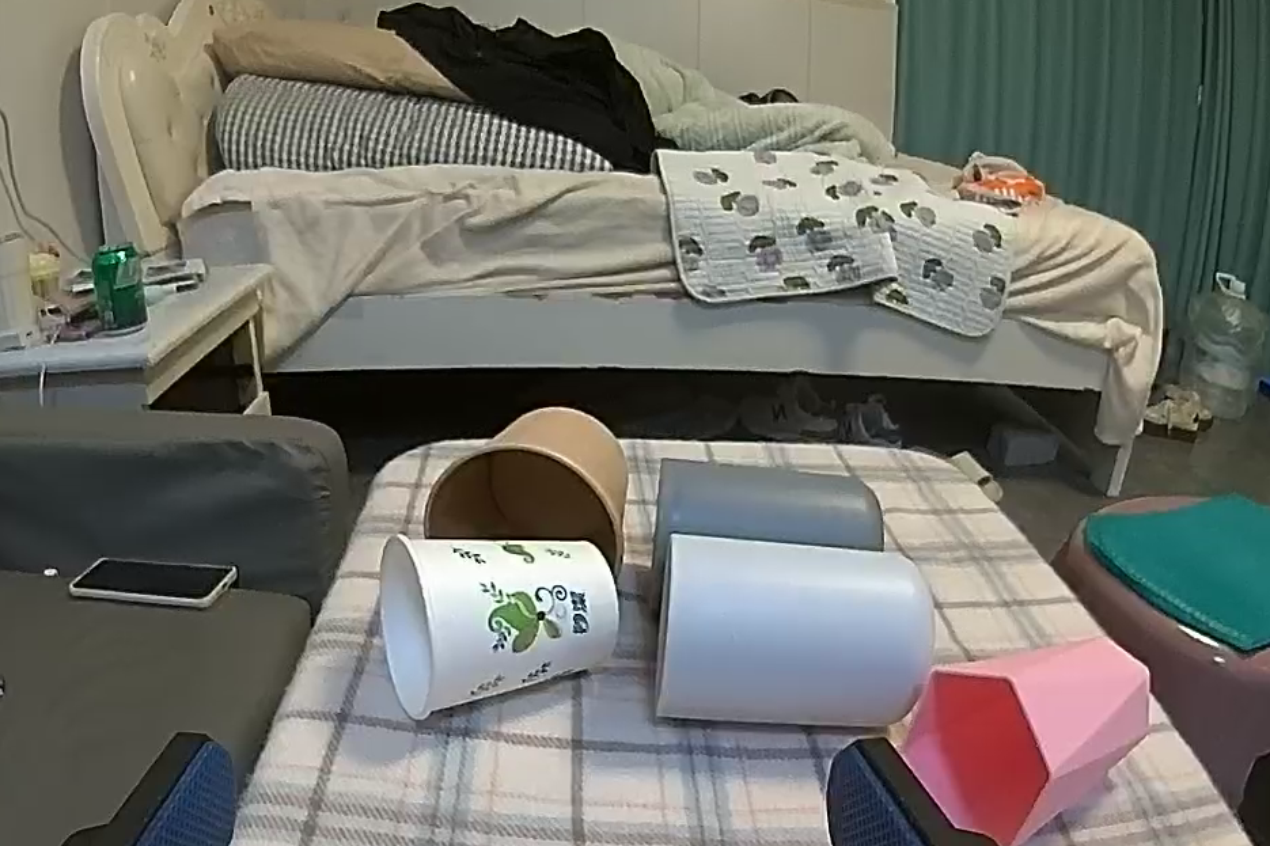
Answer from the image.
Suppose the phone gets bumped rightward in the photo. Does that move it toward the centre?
yes
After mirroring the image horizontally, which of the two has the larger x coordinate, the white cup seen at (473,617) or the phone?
the phone
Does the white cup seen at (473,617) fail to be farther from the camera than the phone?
yes
